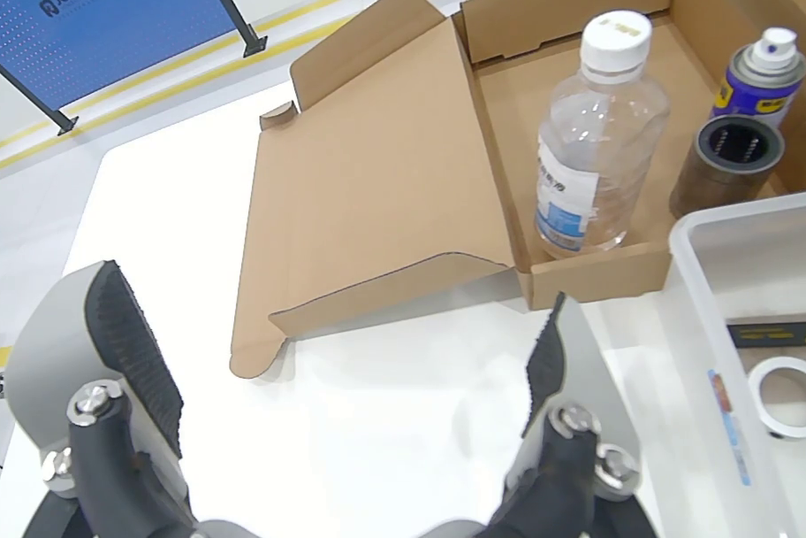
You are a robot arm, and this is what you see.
the dark metal cylinder at pixel (733, 154) / the spray can at pixel (765, 73) distance: 5.3 centimeters
depth of the dark metal cylinder at pixel (733, 154): 27.8 centimeters
width (the spray can at pixel (765, 73)): 4.3 centimeters
